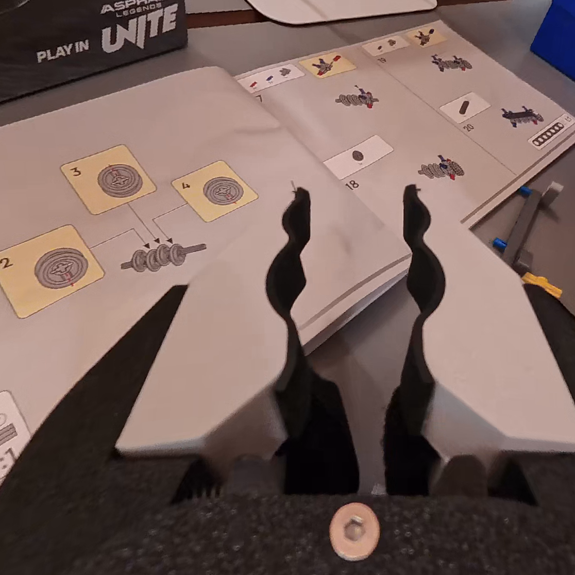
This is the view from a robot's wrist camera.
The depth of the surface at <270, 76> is 29.7 cm.
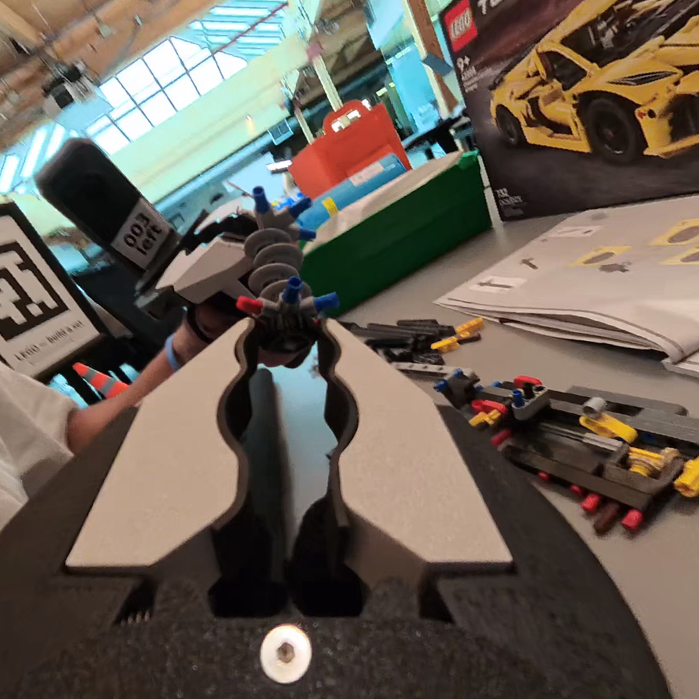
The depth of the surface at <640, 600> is 16.1 cm.
